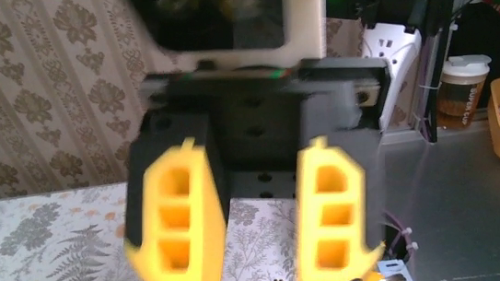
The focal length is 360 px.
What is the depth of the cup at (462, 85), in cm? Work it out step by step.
Real size ≈ 14.3 cm
Opposite edges: (454, 128), (468, 56)
Apparent size = √((468 − 454)² + (128 − 56)²) = 73 px
Distance = focal length × real size ÷ apparent size = 360 × 14.3 ÷ 73 = 70.5 cm
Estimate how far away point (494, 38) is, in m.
0.988
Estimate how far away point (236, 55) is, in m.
0.130
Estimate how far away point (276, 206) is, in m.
0.642
